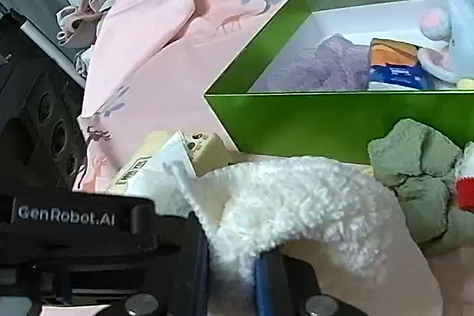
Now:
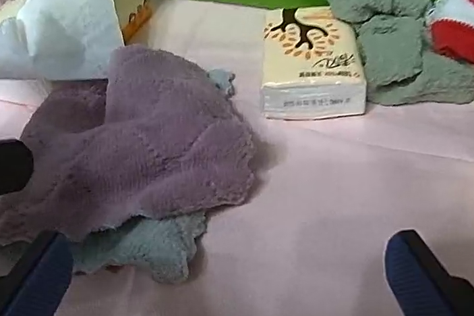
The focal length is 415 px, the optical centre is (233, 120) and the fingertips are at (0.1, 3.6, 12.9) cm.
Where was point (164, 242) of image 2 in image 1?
out of view
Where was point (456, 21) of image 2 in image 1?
out of view
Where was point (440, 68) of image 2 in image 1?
[465, 222]
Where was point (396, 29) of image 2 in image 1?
[425, 192]
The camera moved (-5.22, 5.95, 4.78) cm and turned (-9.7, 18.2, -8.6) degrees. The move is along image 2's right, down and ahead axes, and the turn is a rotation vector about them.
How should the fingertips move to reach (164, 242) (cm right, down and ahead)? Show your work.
Match in image 1: out of view, so can't triangulate
Depth by eye: about 15.5 cm
Right of the camera: about -2.7 cm
Down from the camera: about 4.7 cm
From the fingertips = (right, down, depth) - fingertips = (-2.7, 4.7, 15.5) - (0.1, 3.6, 12.9) = (-2.8, 1.1, 2.6) cm
Between the fingers? no
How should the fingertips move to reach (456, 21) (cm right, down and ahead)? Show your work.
Match in image 1: out of view, so can't triangulate
Depth by eye: about 18.6 cm
Right of the camera: about 11.4 cm
Down from the camera: about -5.1 cm
From the fingertips = (right, down, depth) - fingertips = (11.4, -5.1, 18.6) - (0.1, 3.6, 12.9) = (11.3, -8.7, 5.7) cm
Between the fingers? no
